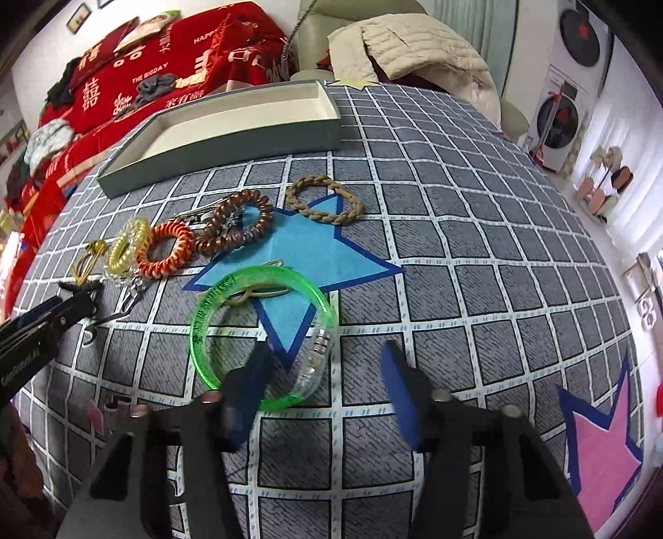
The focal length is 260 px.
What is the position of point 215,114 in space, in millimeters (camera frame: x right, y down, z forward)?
(-182, -281, 328)

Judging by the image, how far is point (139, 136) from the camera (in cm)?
26.7

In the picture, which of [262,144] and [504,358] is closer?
[504,358]

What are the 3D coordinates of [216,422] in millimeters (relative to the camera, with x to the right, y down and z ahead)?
(-33, 43, 66)

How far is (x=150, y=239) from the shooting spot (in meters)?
0.167

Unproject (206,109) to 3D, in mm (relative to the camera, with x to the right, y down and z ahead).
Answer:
(-200, -294, 324)

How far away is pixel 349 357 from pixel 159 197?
23.3cm

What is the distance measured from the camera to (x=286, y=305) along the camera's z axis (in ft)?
0.471

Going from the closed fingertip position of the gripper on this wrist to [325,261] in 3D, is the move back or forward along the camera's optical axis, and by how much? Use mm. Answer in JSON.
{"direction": "forward", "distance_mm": 31}

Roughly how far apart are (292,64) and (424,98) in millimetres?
1137

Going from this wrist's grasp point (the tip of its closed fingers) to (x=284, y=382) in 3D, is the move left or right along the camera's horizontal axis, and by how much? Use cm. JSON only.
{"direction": "left", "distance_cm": 2.1}

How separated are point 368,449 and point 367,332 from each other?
0.061 metres

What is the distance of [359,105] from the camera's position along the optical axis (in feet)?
1.066

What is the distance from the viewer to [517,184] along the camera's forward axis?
219 mm

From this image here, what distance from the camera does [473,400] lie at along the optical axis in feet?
0.358

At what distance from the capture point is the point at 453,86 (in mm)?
535

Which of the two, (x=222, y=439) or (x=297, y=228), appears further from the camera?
(x=297, y=228)

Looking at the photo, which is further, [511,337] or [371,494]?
[511,337]

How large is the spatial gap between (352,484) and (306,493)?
0.022 meters

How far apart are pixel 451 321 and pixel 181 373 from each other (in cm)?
15.8

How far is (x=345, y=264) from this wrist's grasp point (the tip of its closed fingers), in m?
0.058

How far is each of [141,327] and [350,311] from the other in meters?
0.136

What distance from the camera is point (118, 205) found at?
21.3 cm

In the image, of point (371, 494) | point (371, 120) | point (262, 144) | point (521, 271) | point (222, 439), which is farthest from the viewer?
point (371, 120)

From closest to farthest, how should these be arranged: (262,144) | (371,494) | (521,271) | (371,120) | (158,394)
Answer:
(371,494) → (158,394) → (521,271) → (262,144) → (371,120)

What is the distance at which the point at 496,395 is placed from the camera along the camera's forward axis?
4.28 inches

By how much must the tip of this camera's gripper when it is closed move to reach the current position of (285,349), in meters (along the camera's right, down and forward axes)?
(-0.022, -0.002, 0.000)
